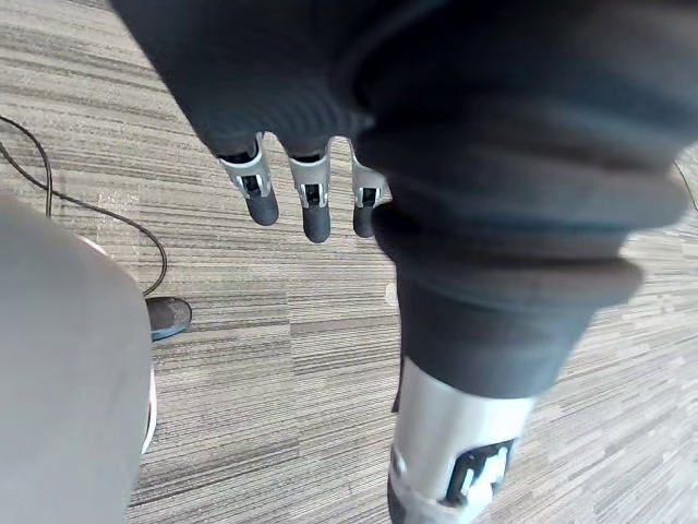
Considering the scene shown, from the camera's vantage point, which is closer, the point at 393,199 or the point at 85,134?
the point at 393,199

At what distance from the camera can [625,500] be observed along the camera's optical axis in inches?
42.87

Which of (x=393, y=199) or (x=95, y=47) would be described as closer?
(x=393, y=199)

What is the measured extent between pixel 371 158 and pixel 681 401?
2.005m

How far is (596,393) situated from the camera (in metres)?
1.098

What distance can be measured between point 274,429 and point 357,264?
14.16 inches

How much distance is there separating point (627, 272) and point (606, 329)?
1.426m

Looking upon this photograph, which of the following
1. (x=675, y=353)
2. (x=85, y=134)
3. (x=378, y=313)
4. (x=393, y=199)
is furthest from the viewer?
(x=675, y=353)

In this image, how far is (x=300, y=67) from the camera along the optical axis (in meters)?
0.069

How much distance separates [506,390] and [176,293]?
23.09 inches

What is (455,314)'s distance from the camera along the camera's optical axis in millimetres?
67

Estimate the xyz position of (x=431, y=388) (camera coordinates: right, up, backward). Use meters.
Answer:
(0.017, -0.027, -0.077)

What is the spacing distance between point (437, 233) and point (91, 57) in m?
0.743

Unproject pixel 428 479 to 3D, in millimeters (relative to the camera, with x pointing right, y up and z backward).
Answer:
(18, -53, -84)

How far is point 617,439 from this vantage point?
112.1 centimetres

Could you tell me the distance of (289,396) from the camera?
619mm

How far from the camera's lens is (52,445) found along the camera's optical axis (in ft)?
0.487

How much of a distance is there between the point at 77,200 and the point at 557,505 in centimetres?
132.5

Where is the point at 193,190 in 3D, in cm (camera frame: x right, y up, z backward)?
(-29.0, 14.5, -58.3)

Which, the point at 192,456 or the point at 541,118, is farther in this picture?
the point at 192,456

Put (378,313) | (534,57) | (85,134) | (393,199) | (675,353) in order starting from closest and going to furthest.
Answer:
(534,57)
(393,199)
(85,134)
(378,313)
(675,353)

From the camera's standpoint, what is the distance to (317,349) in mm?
655

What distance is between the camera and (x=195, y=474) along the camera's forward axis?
0.537 m
